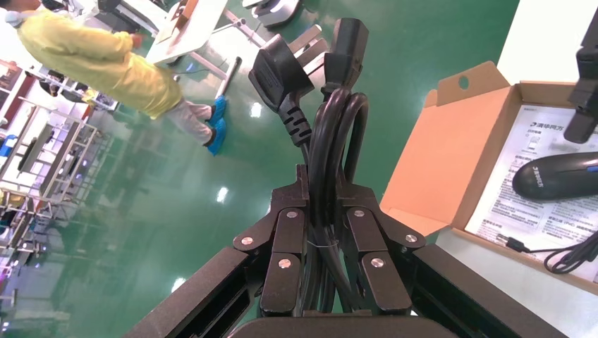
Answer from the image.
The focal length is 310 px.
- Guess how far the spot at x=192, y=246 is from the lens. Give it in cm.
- The spot at x=192, y=246 sits about 215.1cm away.
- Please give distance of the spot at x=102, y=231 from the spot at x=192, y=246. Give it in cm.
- Around 162.4cm, point to point.
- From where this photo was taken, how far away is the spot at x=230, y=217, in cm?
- Maybe 201.9cm.
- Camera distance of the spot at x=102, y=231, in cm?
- Its depth is about 314.2cm.
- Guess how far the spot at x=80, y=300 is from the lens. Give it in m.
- Roughly 2.871m from the viewpoint.
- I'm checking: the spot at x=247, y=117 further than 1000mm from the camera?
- yes
